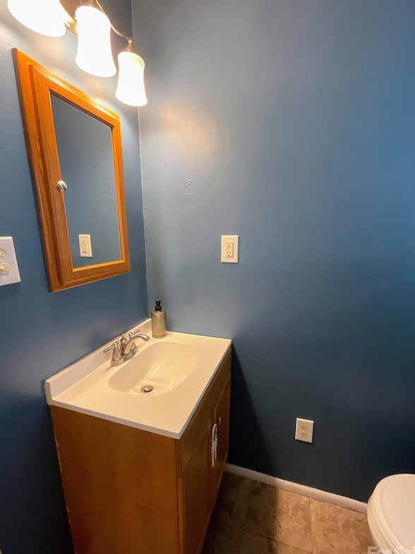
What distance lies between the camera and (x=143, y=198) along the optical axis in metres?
1.33

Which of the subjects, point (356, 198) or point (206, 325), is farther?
point (206, 325)

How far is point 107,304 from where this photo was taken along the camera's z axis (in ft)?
3.64

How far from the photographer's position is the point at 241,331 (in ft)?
4.19

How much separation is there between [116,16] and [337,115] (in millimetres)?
991

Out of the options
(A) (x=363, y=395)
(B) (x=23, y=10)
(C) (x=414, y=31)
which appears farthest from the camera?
(A) (x=363, y=395)

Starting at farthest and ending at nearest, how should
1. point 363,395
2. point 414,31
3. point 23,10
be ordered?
1. point 363,395
2. point 414,31
3. point 23,10

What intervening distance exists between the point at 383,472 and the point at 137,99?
6.42 feet

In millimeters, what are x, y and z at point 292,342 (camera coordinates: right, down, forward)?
(405, 312, 1201)

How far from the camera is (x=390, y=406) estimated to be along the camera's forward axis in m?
1.10

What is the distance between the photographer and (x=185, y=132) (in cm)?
120

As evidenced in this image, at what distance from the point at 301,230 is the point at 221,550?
1.43m

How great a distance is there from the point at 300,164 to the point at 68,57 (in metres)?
0.90

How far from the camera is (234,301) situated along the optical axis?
126cm

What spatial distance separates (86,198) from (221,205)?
0.56 meters

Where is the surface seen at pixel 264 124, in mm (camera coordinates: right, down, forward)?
(239, -636, 1097)

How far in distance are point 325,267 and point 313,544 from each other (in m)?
1.23

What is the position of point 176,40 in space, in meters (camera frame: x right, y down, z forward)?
(-0.13, -1.02, 1.16)

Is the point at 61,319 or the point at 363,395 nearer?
the point at 61,319

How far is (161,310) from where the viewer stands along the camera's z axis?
1383 millimetres

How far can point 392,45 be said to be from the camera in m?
0.92

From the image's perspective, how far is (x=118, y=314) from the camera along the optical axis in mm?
1184

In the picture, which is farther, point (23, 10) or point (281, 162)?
point (281, 162)
